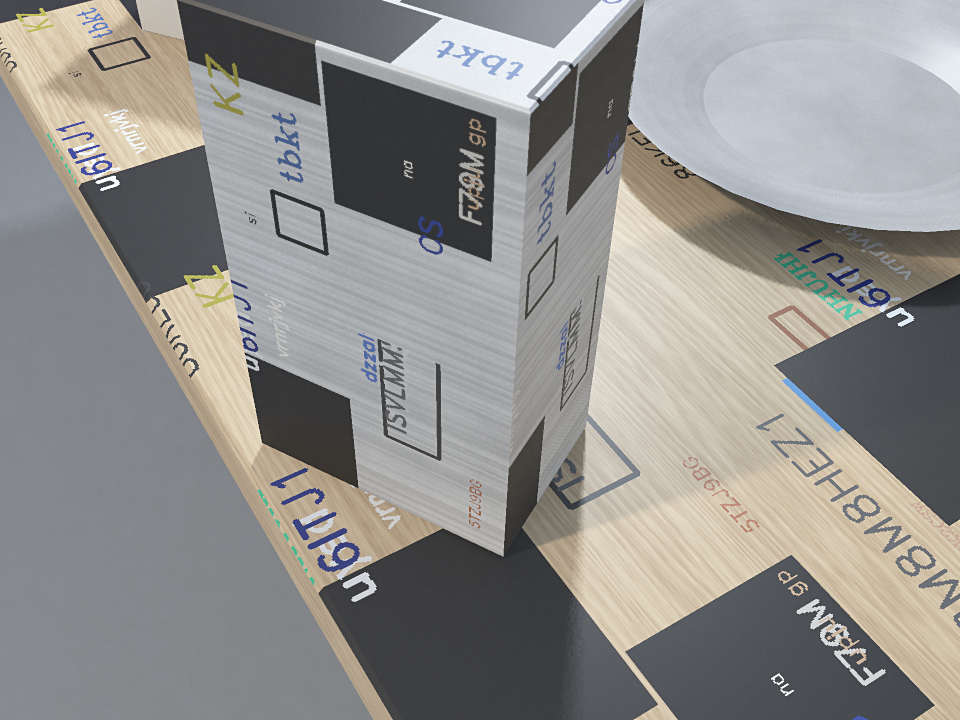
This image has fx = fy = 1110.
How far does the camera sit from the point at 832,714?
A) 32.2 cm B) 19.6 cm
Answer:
A
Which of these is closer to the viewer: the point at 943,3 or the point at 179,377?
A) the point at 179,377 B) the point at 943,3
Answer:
A
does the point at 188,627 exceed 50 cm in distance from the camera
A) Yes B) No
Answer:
A
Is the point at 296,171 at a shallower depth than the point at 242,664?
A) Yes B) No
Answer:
A
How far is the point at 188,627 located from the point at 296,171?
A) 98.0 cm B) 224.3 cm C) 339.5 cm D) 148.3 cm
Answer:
A
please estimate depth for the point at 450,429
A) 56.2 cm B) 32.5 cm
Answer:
B
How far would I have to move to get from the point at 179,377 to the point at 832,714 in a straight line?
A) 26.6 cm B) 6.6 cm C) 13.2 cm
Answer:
A
